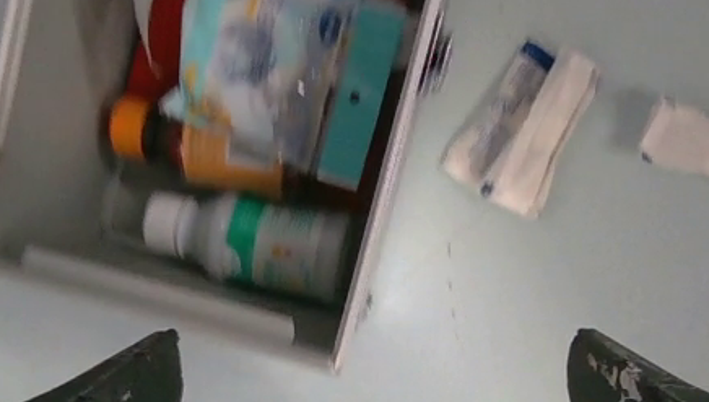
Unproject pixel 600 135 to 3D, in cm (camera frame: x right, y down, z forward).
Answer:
(13.0, -3.4, 36.7)

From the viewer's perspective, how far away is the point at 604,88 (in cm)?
36.7

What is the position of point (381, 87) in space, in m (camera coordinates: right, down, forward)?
(0.012, -0.050, 0.315)

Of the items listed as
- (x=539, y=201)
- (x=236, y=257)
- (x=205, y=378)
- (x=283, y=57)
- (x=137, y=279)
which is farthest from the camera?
(x=205, y=378)

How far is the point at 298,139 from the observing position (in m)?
0.323

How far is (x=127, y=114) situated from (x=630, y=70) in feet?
0.839

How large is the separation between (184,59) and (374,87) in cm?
8.6

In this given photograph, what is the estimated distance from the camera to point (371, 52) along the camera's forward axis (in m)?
0.313

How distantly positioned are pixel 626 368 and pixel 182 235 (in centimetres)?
27.3

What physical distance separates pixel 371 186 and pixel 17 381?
9.57 inches

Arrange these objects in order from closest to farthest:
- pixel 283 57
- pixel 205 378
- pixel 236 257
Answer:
pixel 283 57 < pixel 236 257 < pixel 205 378

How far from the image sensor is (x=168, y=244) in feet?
1.158

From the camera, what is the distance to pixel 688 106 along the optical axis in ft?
1.189

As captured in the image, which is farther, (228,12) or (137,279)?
(228,12)

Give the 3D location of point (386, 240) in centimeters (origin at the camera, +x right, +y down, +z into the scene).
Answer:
(1.7, 2.2, 38.1)

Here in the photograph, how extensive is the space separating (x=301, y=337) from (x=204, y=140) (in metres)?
0.112

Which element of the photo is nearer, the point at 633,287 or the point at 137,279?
the point at 137,279

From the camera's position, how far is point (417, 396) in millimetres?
381

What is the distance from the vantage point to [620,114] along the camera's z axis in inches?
14.42

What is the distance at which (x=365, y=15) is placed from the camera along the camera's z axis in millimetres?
310

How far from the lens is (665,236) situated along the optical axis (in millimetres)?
365

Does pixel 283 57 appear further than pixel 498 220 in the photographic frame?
No

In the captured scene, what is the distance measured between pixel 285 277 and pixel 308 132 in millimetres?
72
